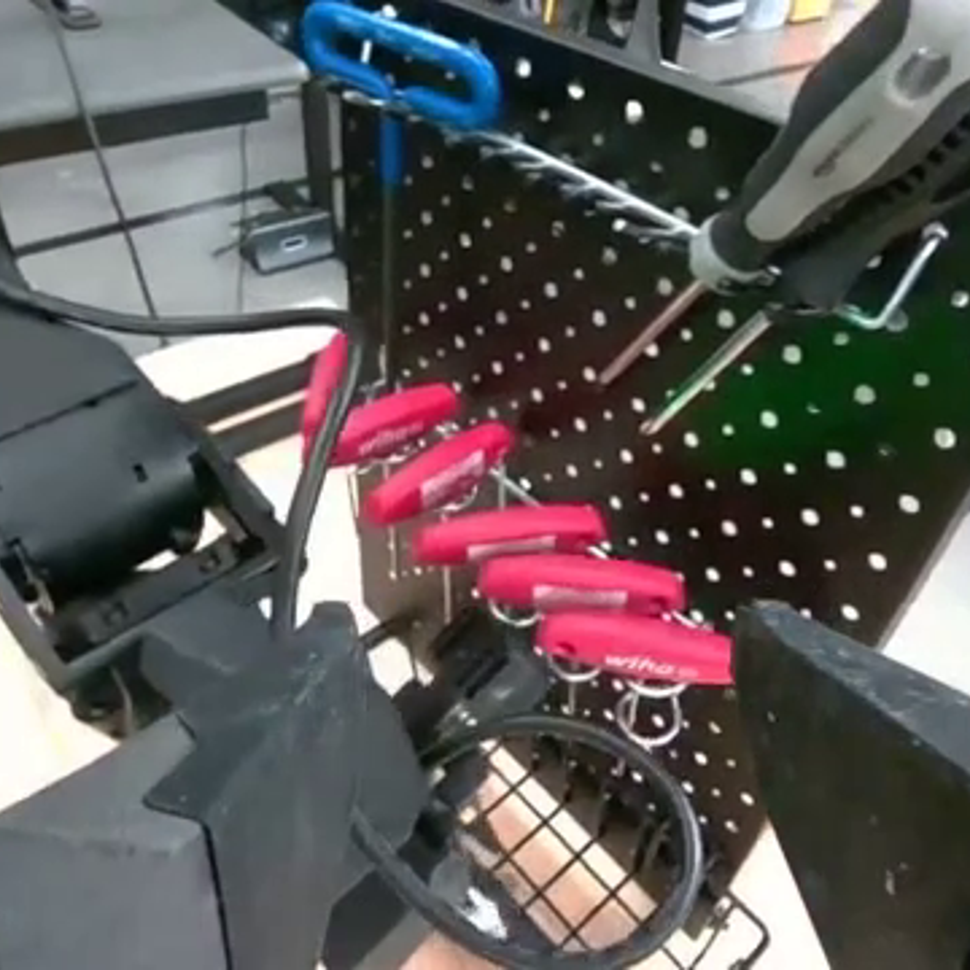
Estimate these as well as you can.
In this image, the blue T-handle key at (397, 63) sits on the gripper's left.
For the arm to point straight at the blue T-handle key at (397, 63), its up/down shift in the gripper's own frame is 0.091 m up.
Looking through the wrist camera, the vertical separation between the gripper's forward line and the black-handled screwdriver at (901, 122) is 0.063 m up.
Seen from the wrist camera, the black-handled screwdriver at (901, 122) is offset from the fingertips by 0.074 m to the right.
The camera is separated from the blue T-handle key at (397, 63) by 0.329 m.
